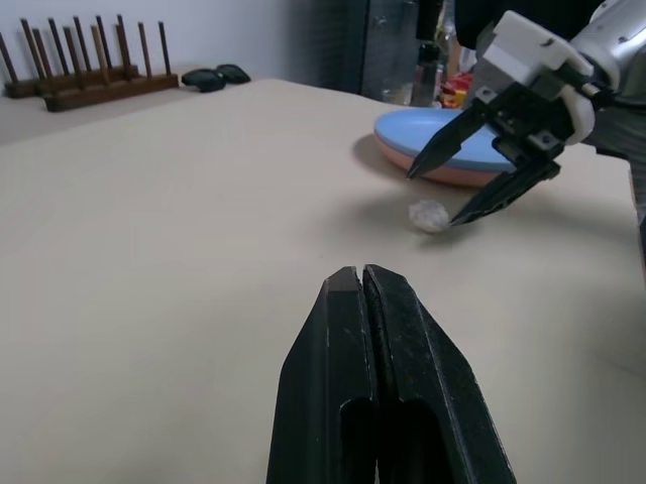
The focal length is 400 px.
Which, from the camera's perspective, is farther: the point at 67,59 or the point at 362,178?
the point at 67,59

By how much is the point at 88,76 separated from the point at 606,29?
26.61 inches

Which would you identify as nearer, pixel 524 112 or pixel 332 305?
pixel 332 305

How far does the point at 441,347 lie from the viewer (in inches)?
2.66

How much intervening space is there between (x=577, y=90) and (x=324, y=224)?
7.38 inches

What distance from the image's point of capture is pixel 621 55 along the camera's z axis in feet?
0.84

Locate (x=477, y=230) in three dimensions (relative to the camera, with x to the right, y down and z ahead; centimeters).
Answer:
(12.3, -1.1, 31.7)

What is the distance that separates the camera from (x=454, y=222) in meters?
0.28

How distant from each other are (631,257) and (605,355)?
12.4 cm

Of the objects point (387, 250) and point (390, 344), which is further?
point (387, 250)

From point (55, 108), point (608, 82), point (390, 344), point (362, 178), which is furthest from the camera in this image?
point (55, 108)

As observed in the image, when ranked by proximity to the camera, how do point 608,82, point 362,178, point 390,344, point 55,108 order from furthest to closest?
point 55,108
point 362,178
point 608,82
point 390,344

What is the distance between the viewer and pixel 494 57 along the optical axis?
0.821 ft

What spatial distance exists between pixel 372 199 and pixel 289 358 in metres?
0.30

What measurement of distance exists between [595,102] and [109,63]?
716 millimetres

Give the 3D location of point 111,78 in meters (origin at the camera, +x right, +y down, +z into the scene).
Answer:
(-0.351, -0.275, 0.648)

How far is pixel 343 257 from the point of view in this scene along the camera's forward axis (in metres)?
0.28

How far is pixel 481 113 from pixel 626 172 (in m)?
0.30

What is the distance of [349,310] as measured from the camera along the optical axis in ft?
0.24

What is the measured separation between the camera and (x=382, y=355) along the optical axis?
0.07 metres

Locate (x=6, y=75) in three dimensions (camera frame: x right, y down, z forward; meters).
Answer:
(-0.463, -0.247, 0.570)

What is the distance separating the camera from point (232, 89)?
0.69 m

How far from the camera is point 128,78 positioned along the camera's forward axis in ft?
2.15
